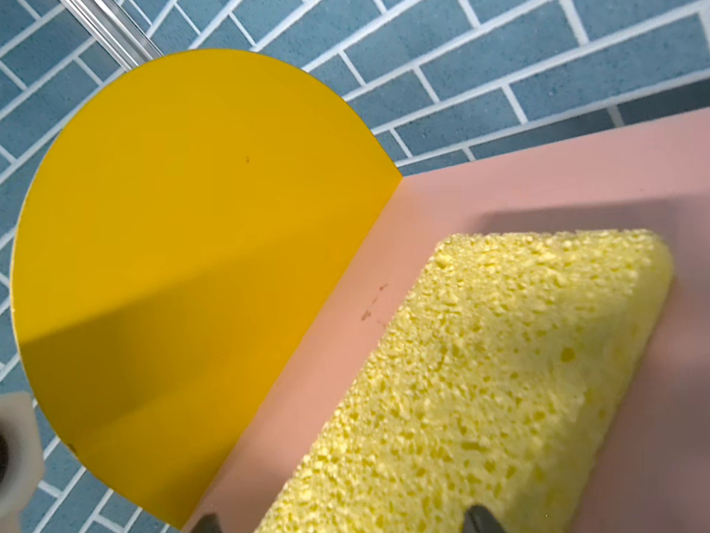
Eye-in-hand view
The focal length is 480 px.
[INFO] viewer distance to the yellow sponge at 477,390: 13.1 centimeters
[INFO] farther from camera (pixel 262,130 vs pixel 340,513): pixel 262,130
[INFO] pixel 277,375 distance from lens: 22.9 centimeters
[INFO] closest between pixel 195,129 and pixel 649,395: pixel 649,395
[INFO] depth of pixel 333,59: 43.3 centimeters
